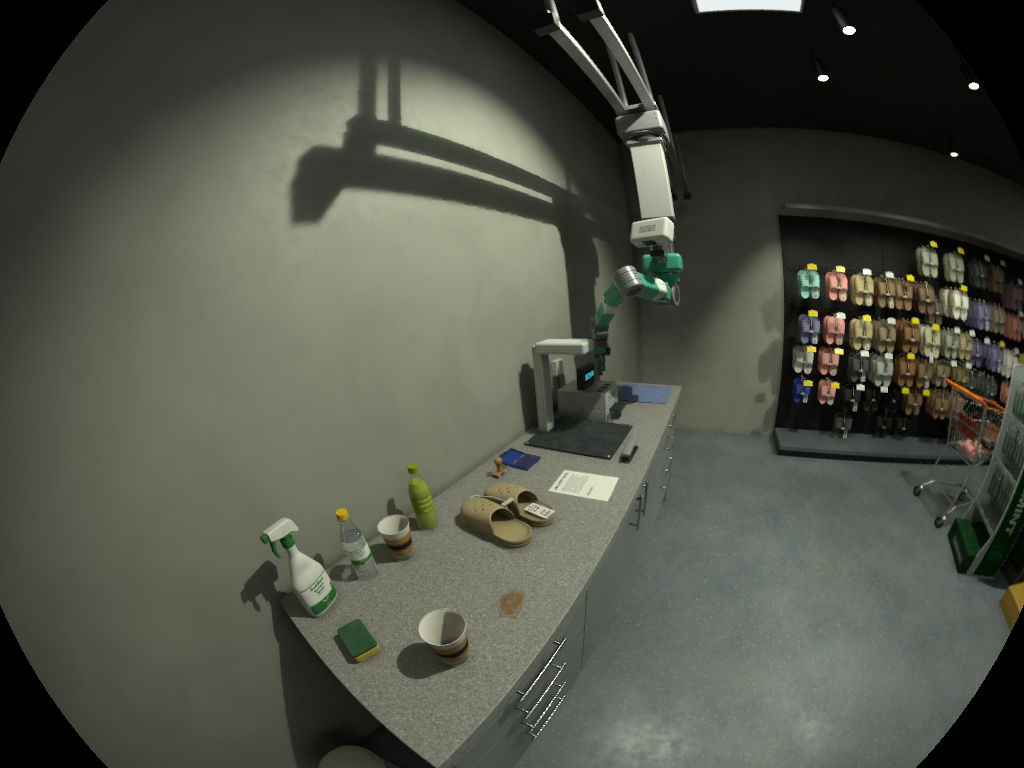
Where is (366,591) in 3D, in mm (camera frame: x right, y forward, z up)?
(-373, 691, -531)

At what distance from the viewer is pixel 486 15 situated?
1.01m

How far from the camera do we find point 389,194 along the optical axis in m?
0.87

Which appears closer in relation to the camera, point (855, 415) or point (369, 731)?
point (369, 731)

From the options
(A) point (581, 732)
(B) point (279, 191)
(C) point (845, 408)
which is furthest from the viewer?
(C) point (845, 408)

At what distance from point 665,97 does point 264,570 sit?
3.62 meters

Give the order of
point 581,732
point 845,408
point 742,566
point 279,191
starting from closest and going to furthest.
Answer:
point 279,191
point 581,732
point 742,566
point 845,408

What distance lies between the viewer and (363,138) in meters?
0.75

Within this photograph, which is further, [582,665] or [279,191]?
[582,665]

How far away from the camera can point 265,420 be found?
64.2cm

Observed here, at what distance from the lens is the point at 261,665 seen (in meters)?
0.52

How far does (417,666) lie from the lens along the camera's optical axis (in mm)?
488

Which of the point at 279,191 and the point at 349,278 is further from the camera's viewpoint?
the point at 349,278

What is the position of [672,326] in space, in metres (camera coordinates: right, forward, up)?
(1.657, 3.168, 0.594)

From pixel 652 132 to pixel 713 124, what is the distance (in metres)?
2.16

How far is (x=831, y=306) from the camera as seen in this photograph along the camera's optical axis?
6.910 ft

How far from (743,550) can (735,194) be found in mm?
3065

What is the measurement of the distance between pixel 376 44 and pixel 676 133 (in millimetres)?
3121

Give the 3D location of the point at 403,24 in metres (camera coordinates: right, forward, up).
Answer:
(-0.421, 0.711, 1.396)

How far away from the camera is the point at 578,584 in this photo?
68.7cm

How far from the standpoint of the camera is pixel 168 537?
0.41m

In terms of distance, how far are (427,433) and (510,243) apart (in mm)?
894

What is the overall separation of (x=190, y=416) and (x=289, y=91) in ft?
2.84
